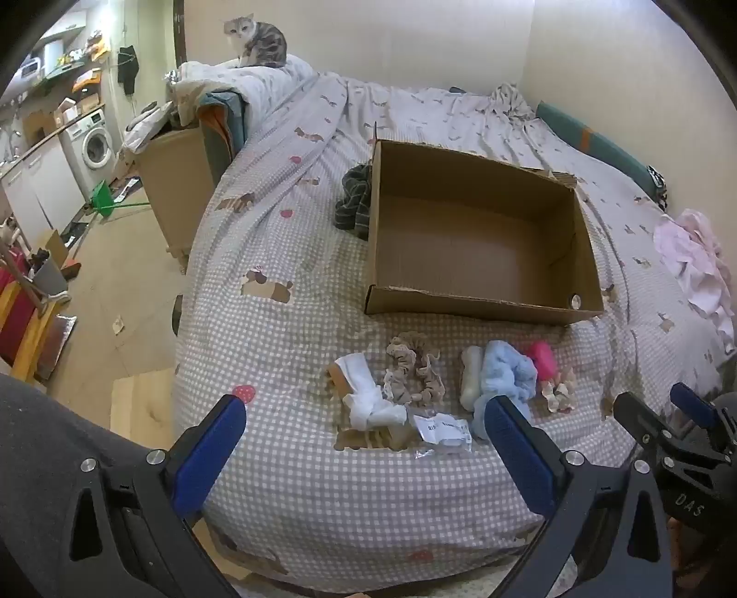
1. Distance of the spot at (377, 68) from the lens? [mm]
1192 mm
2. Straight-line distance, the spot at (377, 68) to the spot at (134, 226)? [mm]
1684 mm
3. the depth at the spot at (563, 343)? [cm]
29.1 cm
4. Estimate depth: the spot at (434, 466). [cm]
20.5 cm
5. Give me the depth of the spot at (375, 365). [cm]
26.6 cm
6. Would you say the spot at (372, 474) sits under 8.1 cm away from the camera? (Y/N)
N
